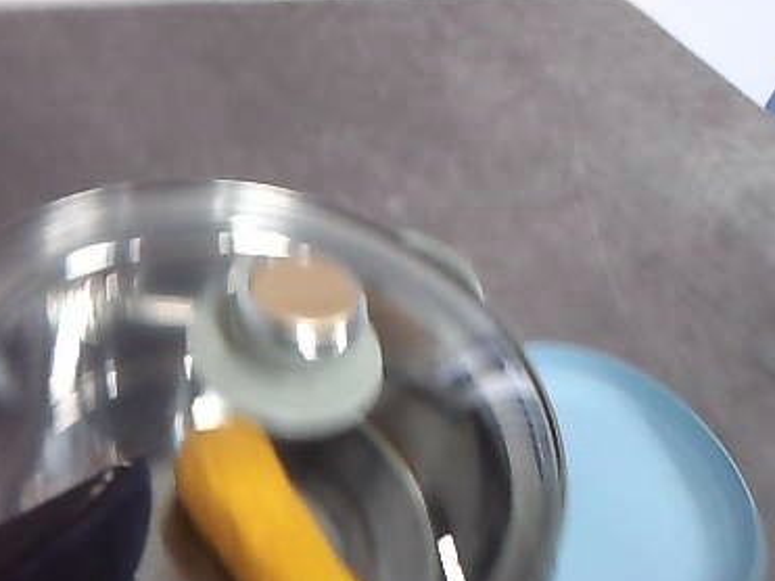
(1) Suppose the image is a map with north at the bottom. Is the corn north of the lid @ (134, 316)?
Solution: yes
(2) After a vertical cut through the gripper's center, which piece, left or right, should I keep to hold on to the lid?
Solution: left
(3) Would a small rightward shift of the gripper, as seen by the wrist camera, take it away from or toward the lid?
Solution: away from
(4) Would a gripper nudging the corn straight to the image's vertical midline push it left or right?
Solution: right
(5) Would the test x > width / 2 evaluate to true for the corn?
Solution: no
